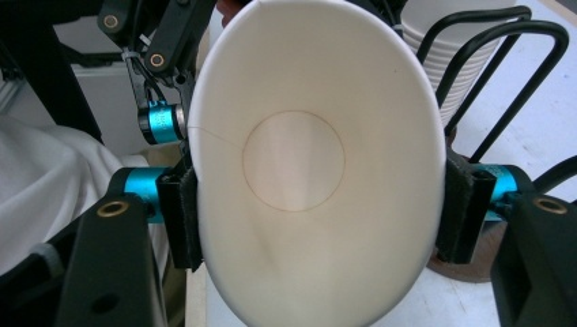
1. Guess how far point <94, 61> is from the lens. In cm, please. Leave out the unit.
123.7
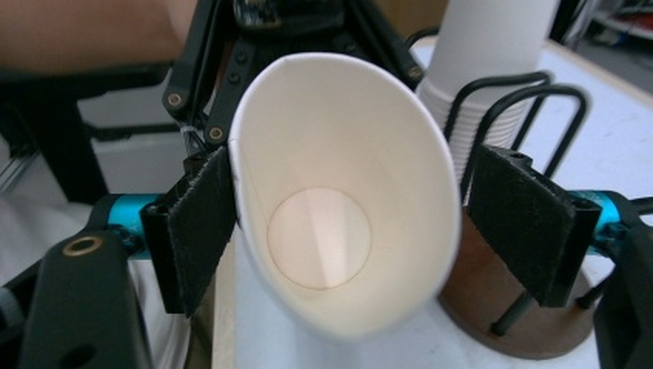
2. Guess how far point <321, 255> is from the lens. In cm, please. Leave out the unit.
15.2
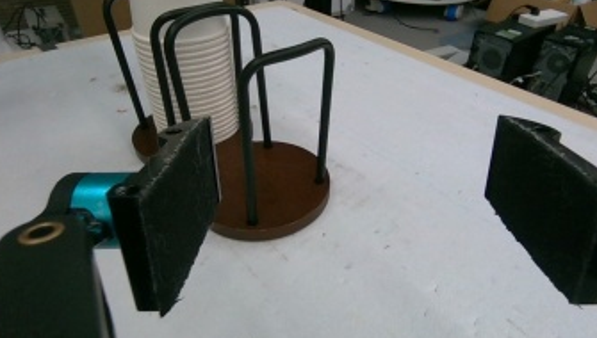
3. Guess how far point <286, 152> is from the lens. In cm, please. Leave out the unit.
33.3
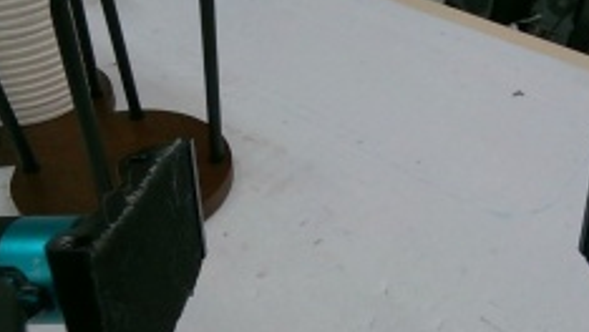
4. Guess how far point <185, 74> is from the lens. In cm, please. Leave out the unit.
39.4
